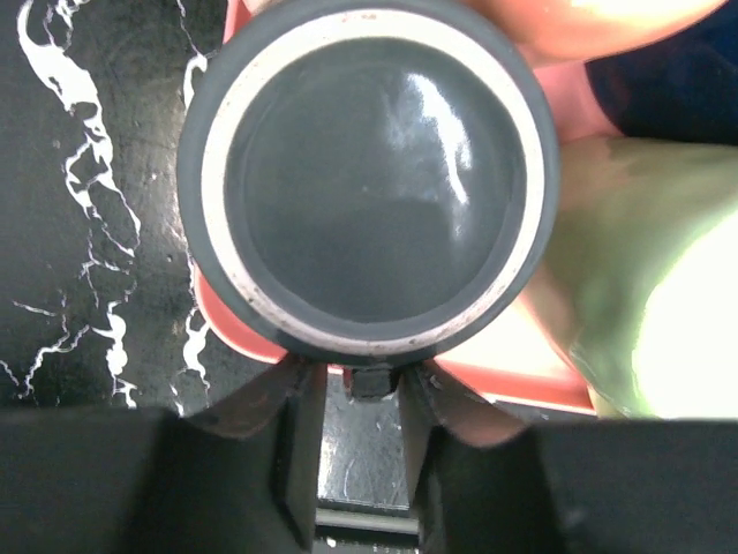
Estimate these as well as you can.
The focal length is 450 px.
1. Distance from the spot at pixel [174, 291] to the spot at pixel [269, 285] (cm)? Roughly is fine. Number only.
11
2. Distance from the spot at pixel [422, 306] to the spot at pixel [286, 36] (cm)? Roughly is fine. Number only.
6
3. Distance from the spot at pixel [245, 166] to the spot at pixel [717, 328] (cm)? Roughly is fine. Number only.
12
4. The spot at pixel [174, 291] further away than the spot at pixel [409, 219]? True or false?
True.
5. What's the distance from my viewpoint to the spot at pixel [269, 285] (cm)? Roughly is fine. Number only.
10
